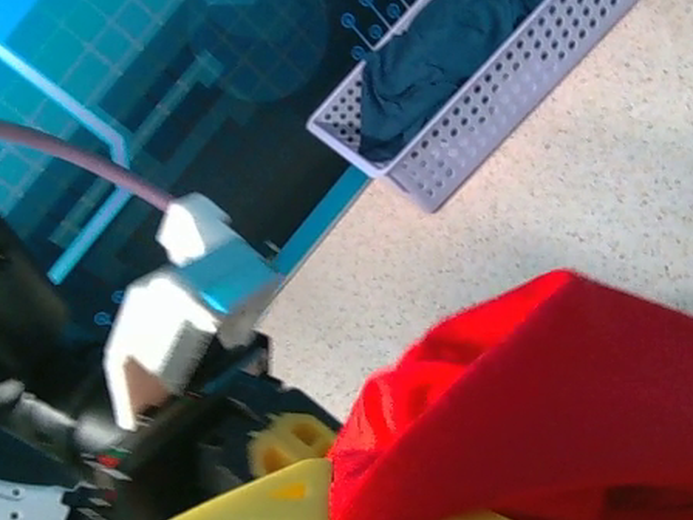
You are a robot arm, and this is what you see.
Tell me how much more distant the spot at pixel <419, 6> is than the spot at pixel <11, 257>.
22.1 inches
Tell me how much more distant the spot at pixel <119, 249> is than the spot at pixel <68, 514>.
10.9 inches
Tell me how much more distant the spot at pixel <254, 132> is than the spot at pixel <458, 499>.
27.9 inches
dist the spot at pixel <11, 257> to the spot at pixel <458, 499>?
7.9 inches
